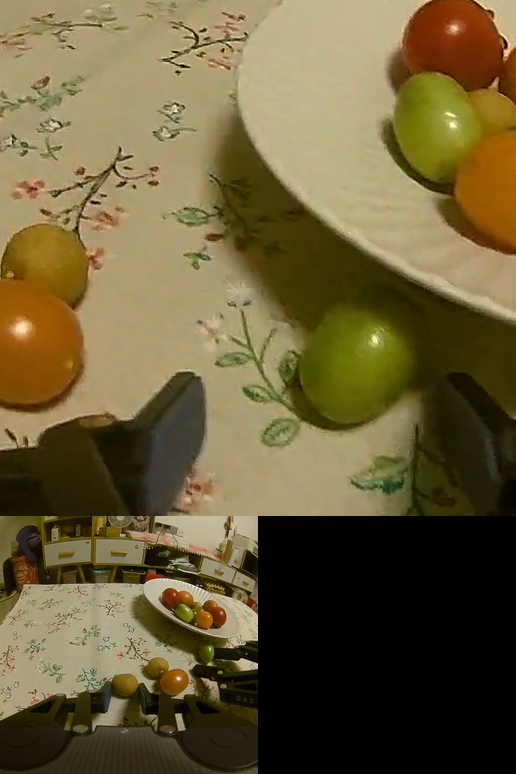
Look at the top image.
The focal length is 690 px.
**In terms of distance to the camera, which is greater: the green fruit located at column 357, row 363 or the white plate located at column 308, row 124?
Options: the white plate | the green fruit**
the white plate

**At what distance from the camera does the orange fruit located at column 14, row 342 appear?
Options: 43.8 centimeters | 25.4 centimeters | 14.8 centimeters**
14.8 centimeters

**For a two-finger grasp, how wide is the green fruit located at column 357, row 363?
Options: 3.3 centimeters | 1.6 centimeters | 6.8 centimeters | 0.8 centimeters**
3.3 centimeters

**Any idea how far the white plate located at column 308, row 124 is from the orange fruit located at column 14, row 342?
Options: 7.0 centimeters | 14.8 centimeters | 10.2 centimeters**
10.2 centimeters

